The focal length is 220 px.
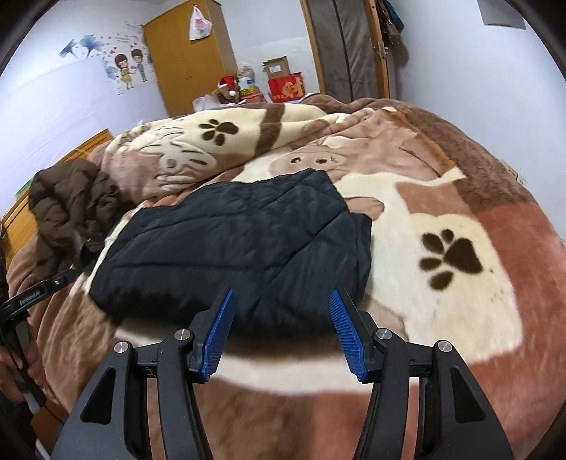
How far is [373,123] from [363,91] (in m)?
2.392

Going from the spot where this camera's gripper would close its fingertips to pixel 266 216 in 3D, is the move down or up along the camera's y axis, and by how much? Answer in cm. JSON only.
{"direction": "up", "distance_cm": 6.4}

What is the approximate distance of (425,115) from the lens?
0.649 m

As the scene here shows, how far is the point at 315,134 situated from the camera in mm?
708

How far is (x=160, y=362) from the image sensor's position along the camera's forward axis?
6.0 cm

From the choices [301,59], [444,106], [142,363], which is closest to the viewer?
[142,363]

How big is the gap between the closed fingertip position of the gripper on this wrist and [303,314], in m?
0.105

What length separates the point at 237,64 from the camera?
1.998 m

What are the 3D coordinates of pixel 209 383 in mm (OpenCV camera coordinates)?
(-98, 198, 235)

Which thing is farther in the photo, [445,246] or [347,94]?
[347,94]

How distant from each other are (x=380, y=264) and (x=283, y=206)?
6.84 inches

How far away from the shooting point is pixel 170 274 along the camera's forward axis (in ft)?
0.843

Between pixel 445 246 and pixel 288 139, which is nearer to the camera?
pixel 445 246

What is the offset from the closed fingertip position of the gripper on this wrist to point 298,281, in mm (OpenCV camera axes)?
(17, 12, 106)

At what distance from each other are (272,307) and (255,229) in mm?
100

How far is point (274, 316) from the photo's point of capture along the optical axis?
225 millimetres

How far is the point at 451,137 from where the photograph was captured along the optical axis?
1.561ft

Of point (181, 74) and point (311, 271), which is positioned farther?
point (181, 74)

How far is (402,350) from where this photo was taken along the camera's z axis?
65 mm

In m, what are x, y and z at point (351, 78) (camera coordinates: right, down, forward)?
(0.935, -2.123, 2.228)

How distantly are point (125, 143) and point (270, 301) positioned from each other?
31.10 inches

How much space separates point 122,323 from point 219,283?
11.35 inches

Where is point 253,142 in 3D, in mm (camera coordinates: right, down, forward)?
(-91, -311, 658)

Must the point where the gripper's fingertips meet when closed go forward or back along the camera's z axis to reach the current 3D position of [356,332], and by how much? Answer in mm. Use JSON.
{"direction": "back", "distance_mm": 49}

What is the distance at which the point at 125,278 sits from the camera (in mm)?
284

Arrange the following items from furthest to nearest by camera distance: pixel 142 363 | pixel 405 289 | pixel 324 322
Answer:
pixel 405 289 → pixel 324 322 → pixel 142 363

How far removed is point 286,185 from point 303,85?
250.9 cm
